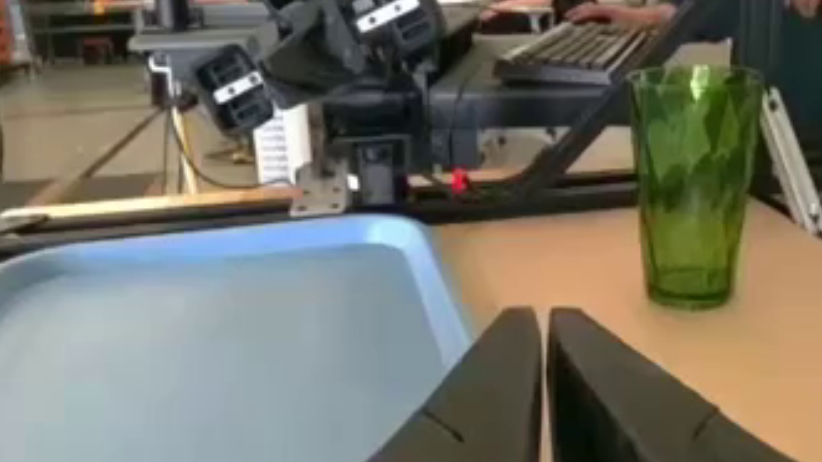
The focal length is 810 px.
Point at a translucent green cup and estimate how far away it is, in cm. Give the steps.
Pixel: (696, 103)
Opposite edges: (639, 188), (748, 188)
Size in pixels = 748 - 639 = 109 px
Actual size ≈ 7.5 cm
Depth = focal length × actual size / size in pixels = 810 × 7.5 / 109 = 55.7 cm
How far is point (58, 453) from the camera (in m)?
0.429
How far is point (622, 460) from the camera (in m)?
0.069
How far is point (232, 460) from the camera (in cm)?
41.9
